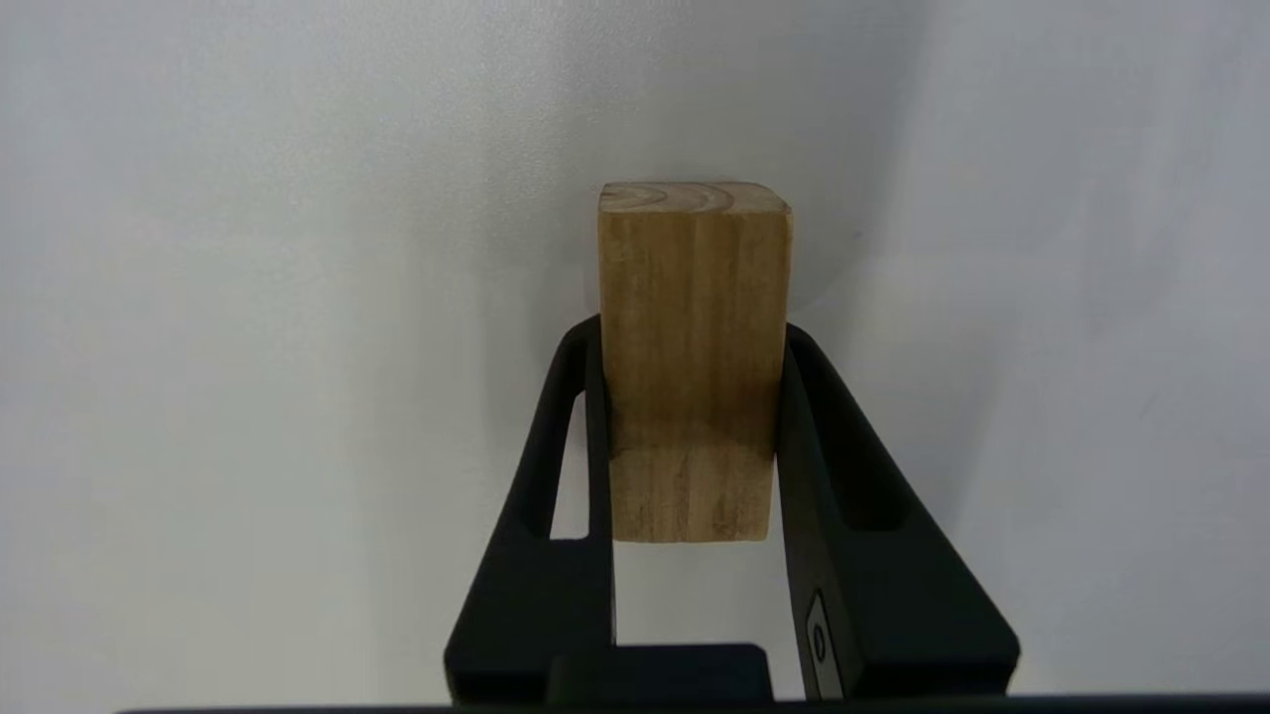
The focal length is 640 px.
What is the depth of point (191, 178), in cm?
11.1
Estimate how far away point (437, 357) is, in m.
0.13
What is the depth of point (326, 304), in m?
0.12
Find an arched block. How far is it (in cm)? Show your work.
Position in the image: (693, 358)
Edges: (603, 362), (782, 362)
Span in pixels = 782 − 603 = 179 px
True span ≈ 2.7 cm
Distance from the camera = focal length × true span ÷ span in pixels = 640 × 2.7 ÷ 179 = 9.7 cm
